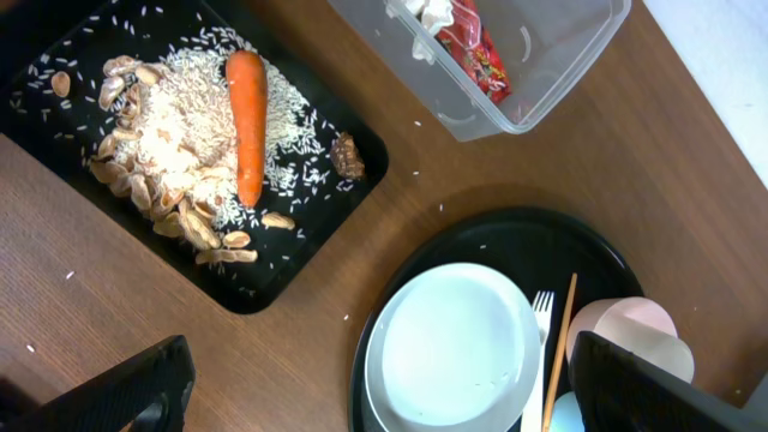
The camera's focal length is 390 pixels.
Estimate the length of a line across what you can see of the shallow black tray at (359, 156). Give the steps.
True size ≈ 26.1 cm
Opposite edges: (75, 27), (321, 245)
Size in pixels = sqrt((321 - 75)^2 + (245 - 27)^2) = 329 px
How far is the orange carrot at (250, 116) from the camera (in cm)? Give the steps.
True size ≈ 12.2 cm
Opposite edges: (244, 50), (258, 199)
Size in pixels = sqrt((258 - 244)^2 + (199 - 50)^2) = 150 px
Distance = focal length * true size / size in pixels = 390 * 12.2 / 150 = 31.7 cm
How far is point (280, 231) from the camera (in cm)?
34.6
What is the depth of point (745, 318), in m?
0.529
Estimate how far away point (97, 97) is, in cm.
30.6
